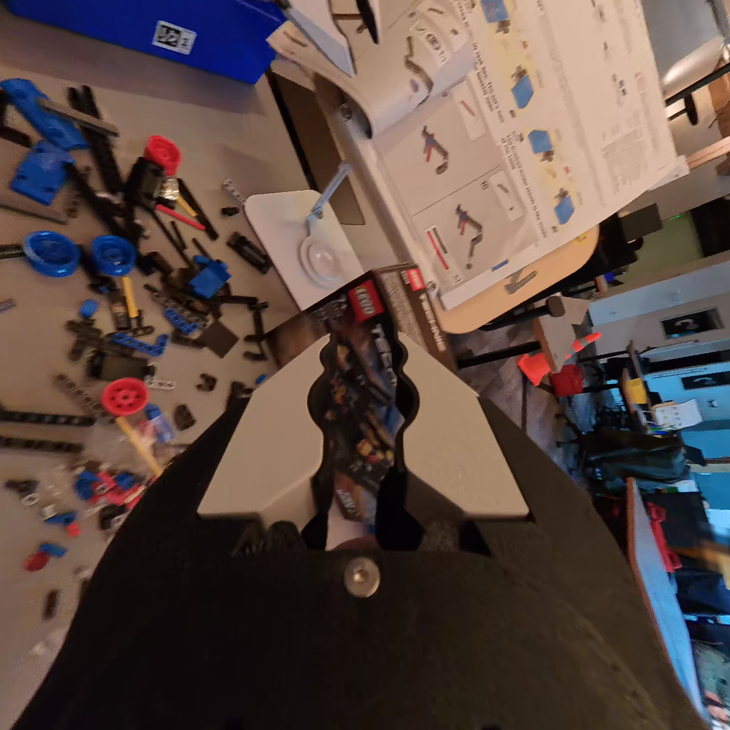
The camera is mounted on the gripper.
Question: Check: point (343, 357) nearer than 16 centimetres to camera?
Answer: No.

Question: I need to know: is point (652, 552) over 150 centimetres from the camera?
Answer: Yes.

Question: What is the direct line distance between point (527, 156) and point (652, 552)? Roughly is fine.
Answer: About 267 centimetres.

Question: How far is point (156, 51) from me, looking through this camera? Roughly is fine.
Answer: Looks like 35 centimetres.

Question: What's the z-distance of point (426, 224) from the camera? Roughly is fine.
Answer: That's 34 centimetres.

